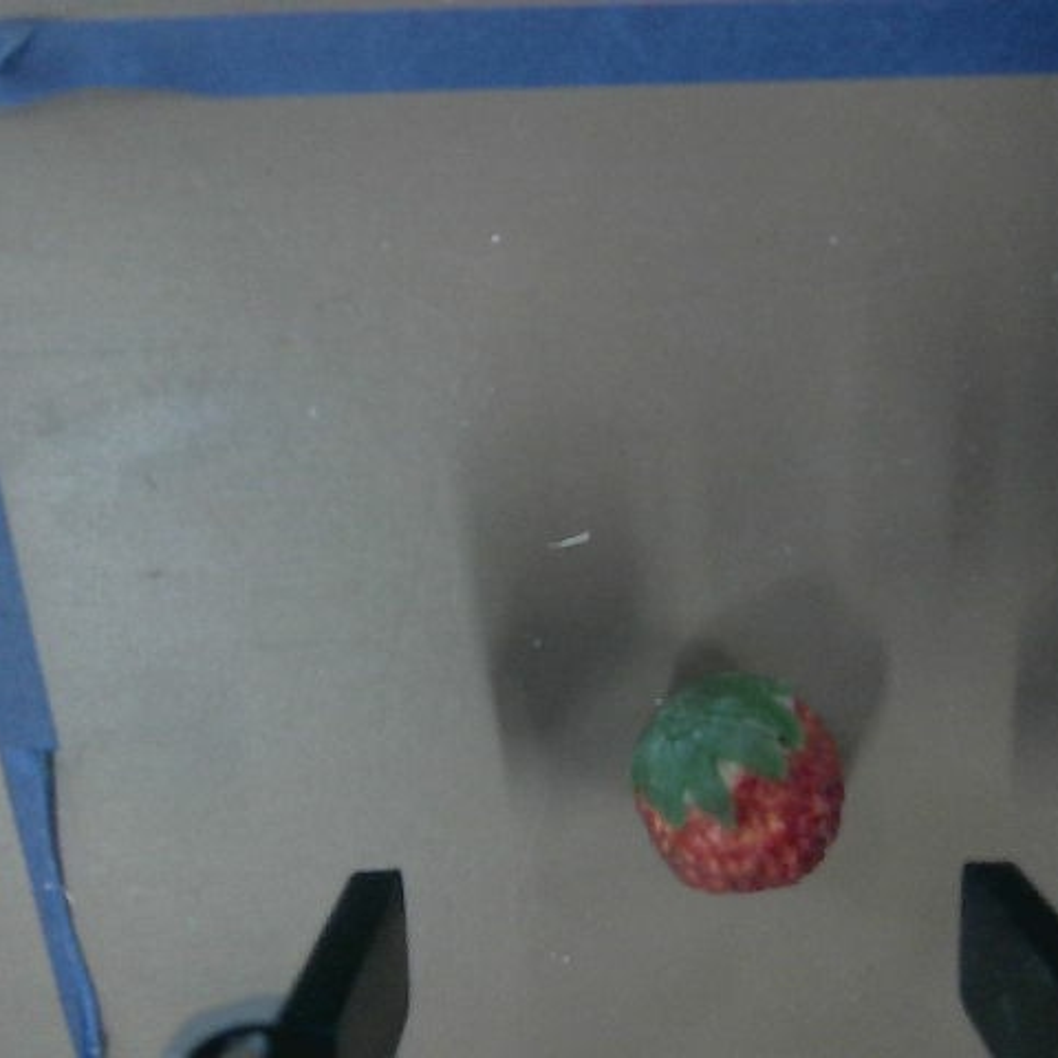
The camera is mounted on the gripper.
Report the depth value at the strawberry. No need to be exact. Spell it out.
Fifteen centimetres.
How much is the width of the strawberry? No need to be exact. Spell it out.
Three centimetres.
